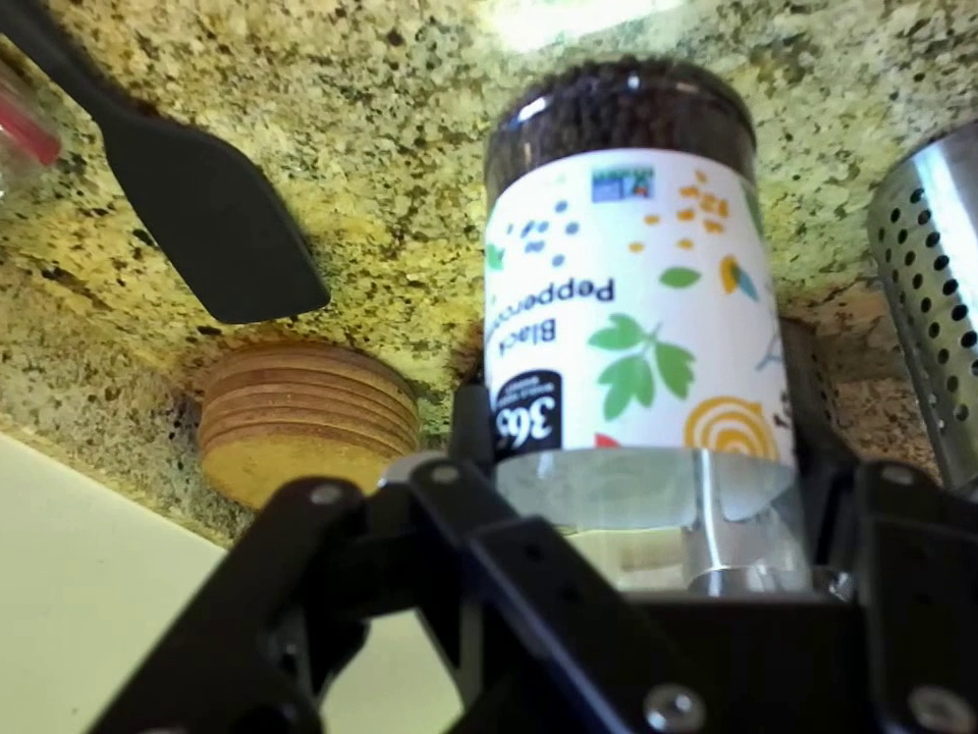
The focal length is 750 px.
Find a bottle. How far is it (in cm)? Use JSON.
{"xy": [634, 370], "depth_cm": 13.2}
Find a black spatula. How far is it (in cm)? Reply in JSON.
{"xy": [208, 205], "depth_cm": 45.3}
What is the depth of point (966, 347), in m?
0.347
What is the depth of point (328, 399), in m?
0.561
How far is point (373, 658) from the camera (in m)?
0.645
